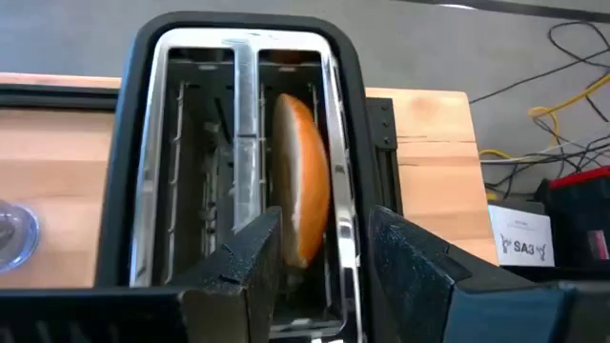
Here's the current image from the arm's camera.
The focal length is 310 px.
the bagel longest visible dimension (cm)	9.9
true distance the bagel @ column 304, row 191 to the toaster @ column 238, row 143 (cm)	4.6
